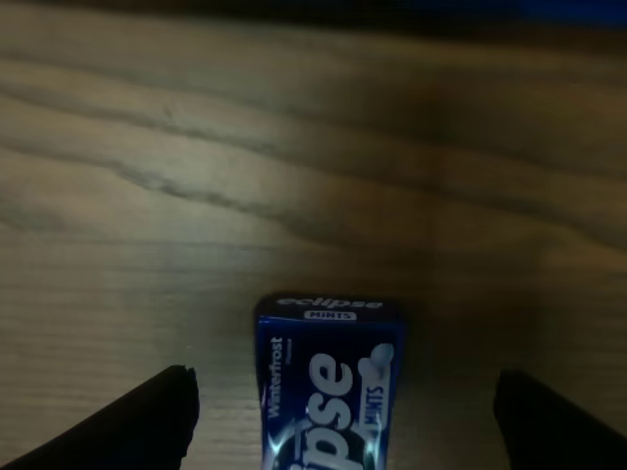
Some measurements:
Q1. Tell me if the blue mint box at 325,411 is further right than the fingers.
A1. no

